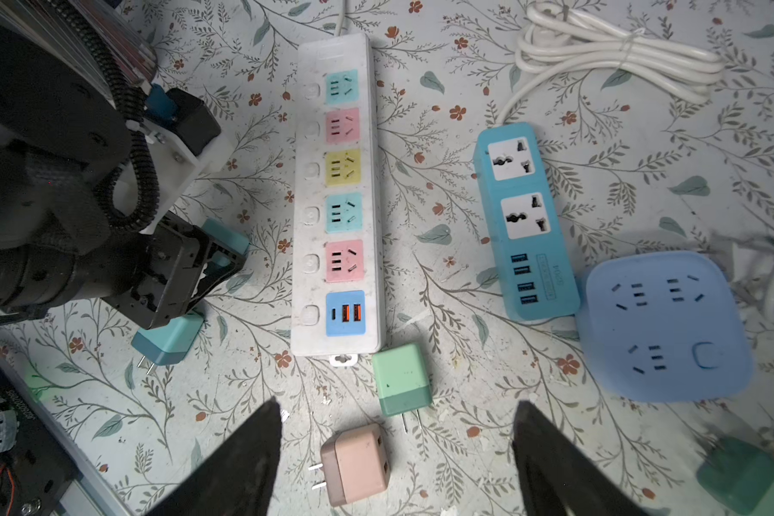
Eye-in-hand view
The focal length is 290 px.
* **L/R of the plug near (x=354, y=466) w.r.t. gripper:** left
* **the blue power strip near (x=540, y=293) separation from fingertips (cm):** 17.3
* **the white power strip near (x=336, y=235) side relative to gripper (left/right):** left
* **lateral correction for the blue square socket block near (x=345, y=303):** left
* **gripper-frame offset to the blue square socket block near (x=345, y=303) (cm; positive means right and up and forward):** [-4.2, -6.0, 13.9]
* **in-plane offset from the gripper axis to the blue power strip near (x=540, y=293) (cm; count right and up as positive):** [11.3, -4.1]
